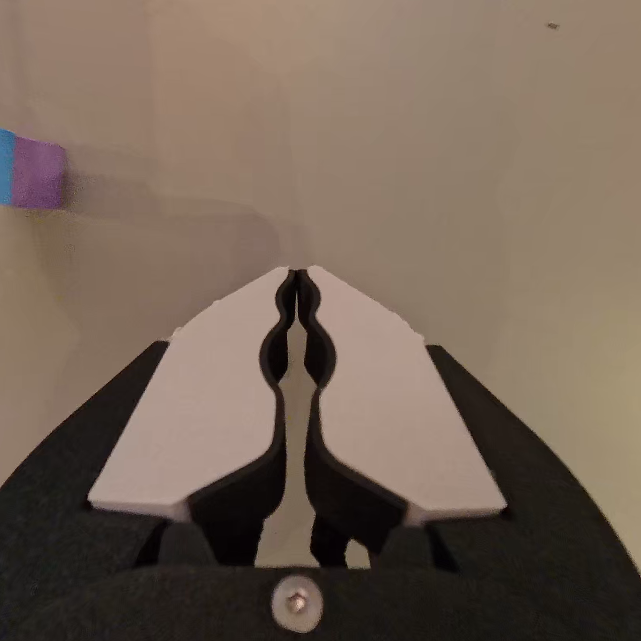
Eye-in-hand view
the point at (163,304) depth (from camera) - 17 cm
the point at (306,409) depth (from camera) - 17 cm
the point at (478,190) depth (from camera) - 15 cm
